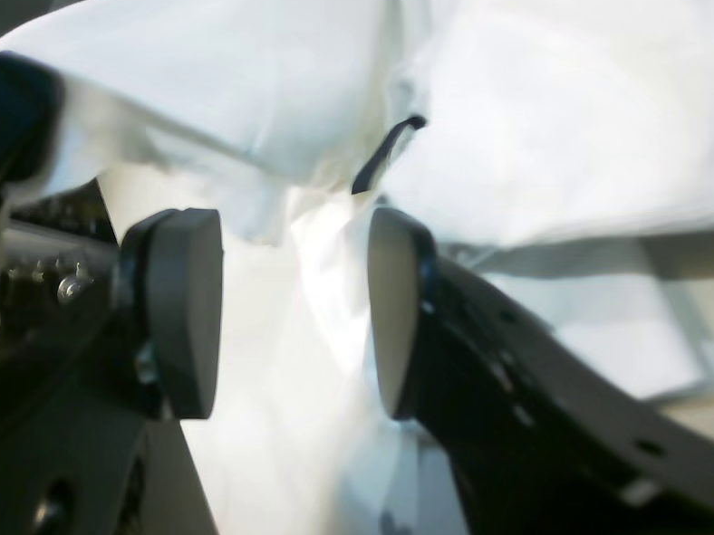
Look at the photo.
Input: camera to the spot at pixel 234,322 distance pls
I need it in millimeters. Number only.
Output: 352
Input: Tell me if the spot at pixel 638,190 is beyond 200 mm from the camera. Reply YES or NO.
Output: NO
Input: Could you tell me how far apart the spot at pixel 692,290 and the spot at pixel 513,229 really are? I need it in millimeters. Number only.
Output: 54
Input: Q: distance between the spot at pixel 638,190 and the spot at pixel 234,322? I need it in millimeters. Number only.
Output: 269
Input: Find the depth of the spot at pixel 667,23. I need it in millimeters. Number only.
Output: 164
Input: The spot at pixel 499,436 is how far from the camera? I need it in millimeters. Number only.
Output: 69
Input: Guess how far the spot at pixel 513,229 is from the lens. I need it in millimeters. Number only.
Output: 178
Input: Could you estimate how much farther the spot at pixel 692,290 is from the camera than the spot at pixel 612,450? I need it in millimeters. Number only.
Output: 94
